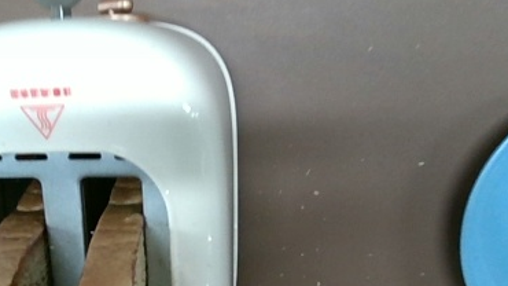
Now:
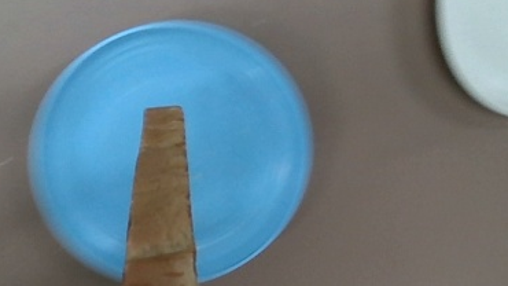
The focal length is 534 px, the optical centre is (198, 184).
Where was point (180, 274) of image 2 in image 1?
moved
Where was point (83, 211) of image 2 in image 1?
[478, 244]
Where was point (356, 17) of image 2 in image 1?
out of view
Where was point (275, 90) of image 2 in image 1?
out of view
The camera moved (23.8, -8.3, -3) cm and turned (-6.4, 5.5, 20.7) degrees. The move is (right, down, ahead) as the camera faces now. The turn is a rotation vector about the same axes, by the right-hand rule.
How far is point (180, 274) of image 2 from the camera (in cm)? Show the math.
In image 1: it moved, so can't triangulate
Depth ~ 12.1 cm
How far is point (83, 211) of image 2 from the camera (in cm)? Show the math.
In image 1: (478, 244)
Lens distortion: small
Without the rotation = (478, 244) rotated by (6.4, -5.5, -20.7) degrees = (410, 94)
Parallax in x = 410 - 83 = 327 px
Pixels from centre = 410 - 198 = 212 px
Depth = (focal length * move right - pixels from centre * move ahead) / parallax = (534 * 23.8 - 212 * (-3)) / 327 = (12709.2 - (-636)) / 327 = 13345.2 / 327 = 40.8 cm
